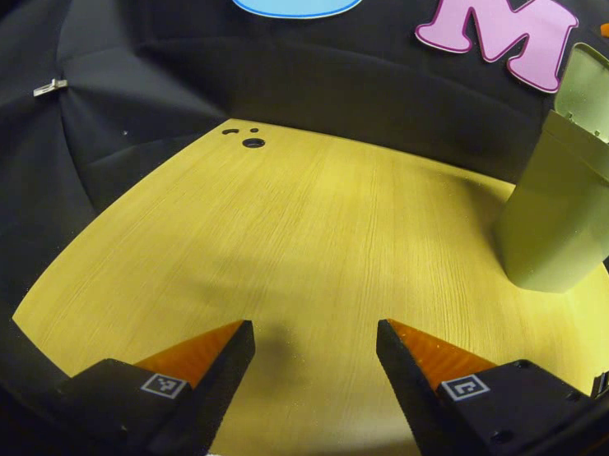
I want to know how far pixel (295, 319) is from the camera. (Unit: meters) about 0.280 m
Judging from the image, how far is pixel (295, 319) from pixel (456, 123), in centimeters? about 57.5 cm
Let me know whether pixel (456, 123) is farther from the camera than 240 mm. yes
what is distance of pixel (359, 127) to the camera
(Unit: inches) about 23.2 in
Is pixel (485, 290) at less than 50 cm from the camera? yes
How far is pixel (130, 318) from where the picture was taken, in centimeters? about 23.9 cm
